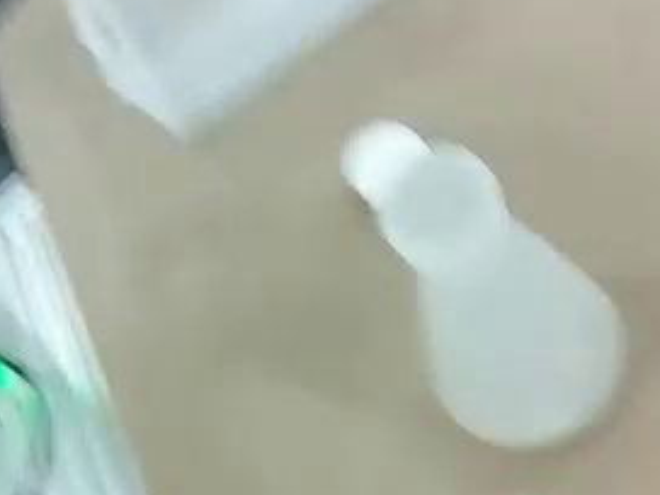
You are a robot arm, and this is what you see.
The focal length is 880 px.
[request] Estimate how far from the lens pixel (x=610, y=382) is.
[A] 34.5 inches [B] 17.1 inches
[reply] B
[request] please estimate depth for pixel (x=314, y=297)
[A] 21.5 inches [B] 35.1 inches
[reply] A
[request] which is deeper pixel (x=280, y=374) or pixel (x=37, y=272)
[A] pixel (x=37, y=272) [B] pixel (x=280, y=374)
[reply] A
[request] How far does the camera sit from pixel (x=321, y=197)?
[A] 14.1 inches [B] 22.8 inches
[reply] B
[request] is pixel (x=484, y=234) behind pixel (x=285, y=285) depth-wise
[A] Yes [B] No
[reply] B
